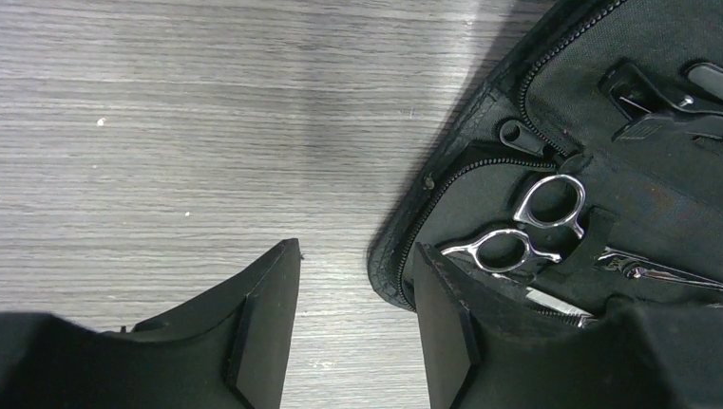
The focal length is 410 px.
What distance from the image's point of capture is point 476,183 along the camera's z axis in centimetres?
16.1

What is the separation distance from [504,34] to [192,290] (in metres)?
0.168

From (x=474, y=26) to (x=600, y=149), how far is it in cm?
6.9

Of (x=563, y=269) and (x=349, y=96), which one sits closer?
(x=349, y=96)

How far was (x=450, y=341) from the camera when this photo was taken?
0.086 m

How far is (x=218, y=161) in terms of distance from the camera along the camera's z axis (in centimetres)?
15.7

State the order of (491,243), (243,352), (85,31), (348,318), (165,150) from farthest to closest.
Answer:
(348,318) > (491,243) > (165,150) > (85,31) > (243,352)

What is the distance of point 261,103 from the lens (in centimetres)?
14.7

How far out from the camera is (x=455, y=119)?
0.153 meters

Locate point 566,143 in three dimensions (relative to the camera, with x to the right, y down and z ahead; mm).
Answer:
(78, -23, 154)

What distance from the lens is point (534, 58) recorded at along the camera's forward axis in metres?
0.130

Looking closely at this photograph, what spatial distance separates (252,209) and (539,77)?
118 mm

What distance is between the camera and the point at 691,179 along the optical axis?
0.557ft

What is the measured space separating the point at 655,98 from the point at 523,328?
0.354ft

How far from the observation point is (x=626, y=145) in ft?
0.506

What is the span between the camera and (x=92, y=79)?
0.136 meters

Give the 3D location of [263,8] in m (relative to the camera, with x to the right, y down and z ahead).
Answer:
(-0.031, -0.063, 0.130)

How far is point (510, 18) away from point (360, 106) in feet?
0.197

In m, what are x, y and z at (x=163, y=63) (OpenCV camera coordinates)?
(-0.066, -0.048, 0.136)

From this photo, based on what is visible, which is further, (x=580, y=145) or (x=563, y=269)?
(x=563, y=269)

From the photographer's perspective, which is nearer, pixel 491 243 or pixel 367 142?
pixel 367 142

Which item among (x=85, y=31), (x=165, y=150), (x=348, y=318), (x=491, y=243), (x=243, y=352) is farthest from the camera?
(x=348, y=318)

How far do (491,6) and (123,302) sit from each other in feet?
0.646
